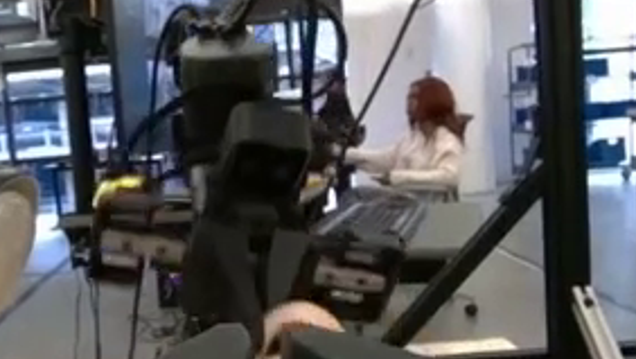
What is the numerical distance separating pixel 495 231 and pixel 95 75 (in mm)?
859

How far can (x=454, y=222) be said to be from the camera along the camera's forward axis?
4.743 feet

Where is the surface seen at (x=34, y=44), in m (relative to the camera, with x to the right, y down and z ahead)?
(-1.983, -0.957, 4.935)

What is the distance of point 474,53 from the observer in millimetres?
4798

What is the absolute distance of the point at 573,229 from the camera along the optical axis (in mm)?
793

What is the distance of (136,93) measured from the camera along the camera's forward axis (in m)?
1.312

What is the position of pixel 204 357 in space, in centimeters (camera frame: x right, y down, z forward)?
(-1.4, 2.2, 8.7)

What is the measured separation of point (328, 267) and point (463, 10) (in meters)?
4.575

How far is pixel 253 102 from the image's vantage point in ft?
1.552

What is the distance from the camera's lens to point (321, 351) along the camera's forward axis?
90 millimetres

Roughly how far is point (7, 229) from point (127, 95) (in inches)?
35.59

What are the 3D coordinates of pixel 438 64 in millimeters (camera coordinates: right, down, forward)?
(724, -710, 4810)

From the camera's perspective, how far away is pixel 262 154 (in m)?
0.423

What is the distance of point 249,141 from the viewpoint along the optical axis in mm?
415

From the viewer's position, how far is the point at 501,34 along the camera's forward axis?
15.727 ft
